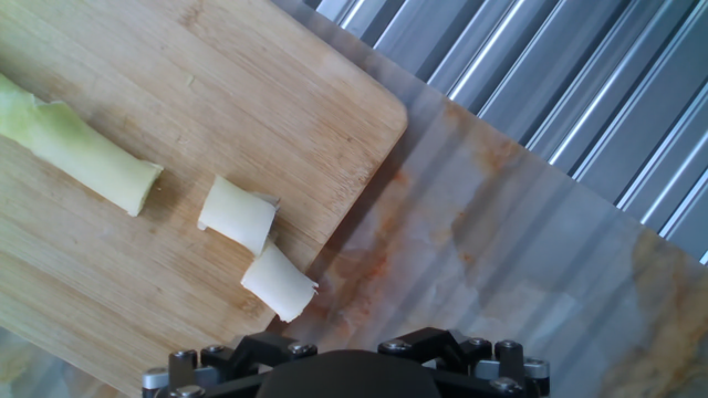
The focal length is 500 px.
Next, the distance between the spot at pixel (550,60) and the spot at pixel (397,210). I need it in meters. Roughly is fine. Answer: 0.14
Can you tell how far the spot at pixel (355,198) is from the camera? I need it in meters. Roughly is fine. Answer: 0.30
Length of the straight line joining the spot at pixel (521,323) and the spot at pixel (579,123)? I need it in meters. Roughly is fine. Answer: 0.14
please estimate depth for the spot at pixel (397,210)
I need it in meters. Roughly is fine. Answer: 0.32
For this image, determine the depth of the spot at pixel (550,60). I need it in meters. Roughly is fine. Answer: 0.32
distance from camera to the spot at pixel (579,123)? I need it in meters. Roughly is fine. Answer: 0.33
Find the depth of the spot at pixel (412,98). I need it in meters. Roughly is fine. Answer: 0.31
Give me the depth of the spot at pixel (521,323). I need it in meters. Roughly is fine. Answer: 0.34
